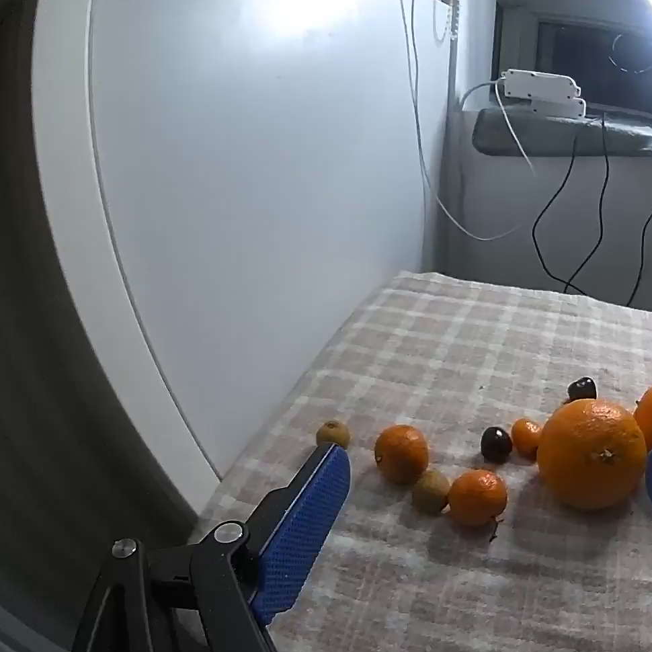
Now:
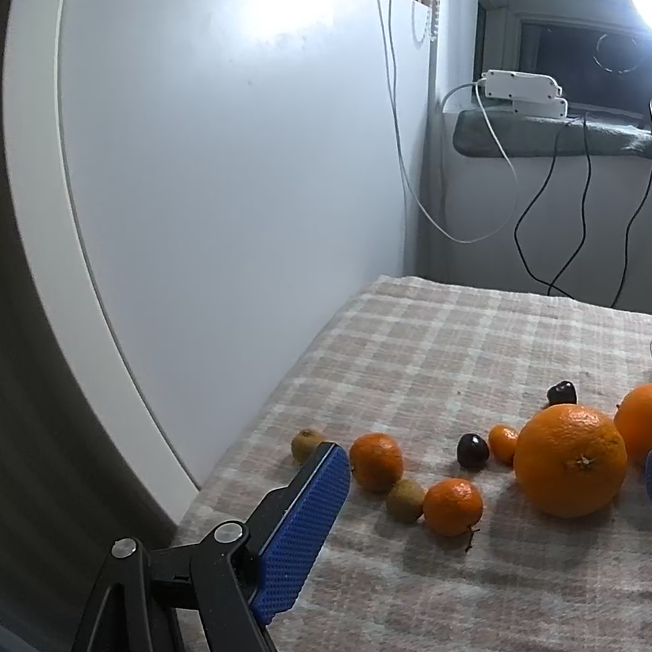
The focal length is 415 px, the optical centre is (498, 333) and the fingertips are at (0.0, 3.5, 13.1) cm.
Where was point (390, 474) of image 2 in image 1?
[416, 465]
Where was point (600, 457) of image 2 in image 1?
[621, 450]
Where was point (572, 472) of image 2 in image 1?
[594, 465]
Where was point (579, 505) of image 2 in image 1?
[600, 497]
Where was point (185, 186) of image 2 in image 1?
[212, 177]
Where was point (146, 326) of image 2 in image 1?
[173, 316]
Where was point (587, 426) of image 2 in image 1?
[609, 420]
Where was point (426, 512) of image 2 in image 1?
[451, 502]
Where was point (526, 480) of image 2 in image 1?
[548, 472]
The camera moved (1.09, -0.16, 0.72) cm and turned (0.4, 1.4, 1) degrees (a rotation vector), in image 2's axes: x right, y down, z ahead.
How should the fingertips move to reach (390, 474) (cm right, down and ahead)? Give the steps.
Same point in image 1: (416, 465)
Lens distortion: too large to triangulate
Estimated depth ≈ 25.4 cm
Right of the camera ≈ -7.0 cm
Down from the camera ≈ 9.2 cm
From the fingertips = (right, down, depth) - fingertips = (-7.0, 9.2, 25.4) - (0.0, 3.5, 13.1) = (-7.0, 5.7, 12.3) cm
Between the fingers? no
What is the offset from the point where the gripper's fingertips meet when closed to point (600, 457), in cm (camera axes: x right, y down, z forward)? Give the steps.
Same point in image 1: (621, 450)
Lens distortion: too large to triangulate
Estimated depth ≈ 23.9 cm
Right of the camera ≈ 6.2 cm
Down from the camera ≈ 7.5 cm
From the fingertips = (right, down, depth) - fingertips = (6.2, 7.5, 23.9) - (0.0, 3.5, 13.1) = (6.2, 4.0, 10.8) cm
Between the fingers? no
